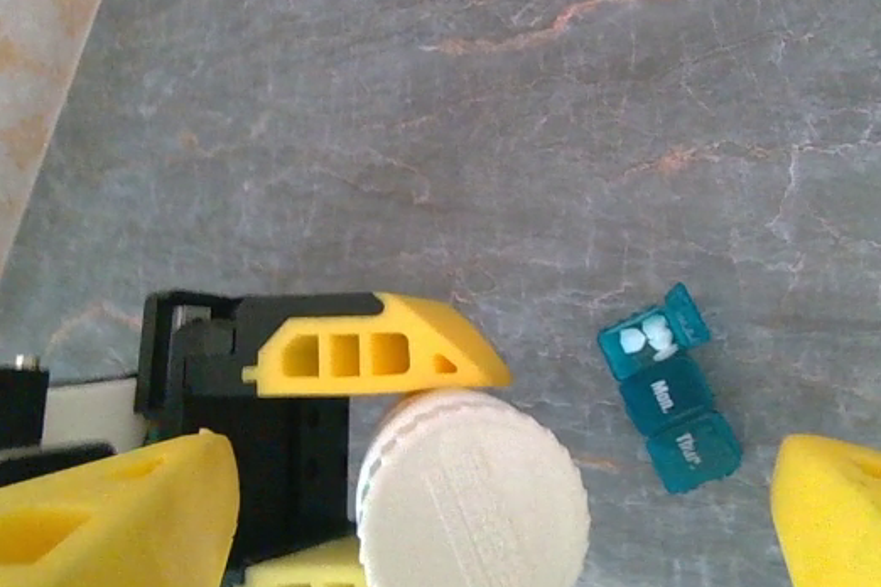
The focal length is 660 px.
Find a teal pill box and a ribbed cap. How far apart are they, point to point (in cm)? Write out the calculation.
Teal pill box: pixel (670, 414), depth ≈ 32.1 cm
Ribbed cap: pixel (471, 511), depth ≈ 11.3 cm
Offset across the image ≈ 9.8 cm
Depth offset = 32.1 - 11.3 = 20.8 cm
Total distance = √(offset across the image² + depth offset²) = √(9.8² + 20.8²) = 23.0 cm
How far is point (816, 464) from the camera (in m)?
0.082
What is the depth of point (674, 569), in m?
0.330
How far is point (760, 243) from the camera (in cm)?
33.8
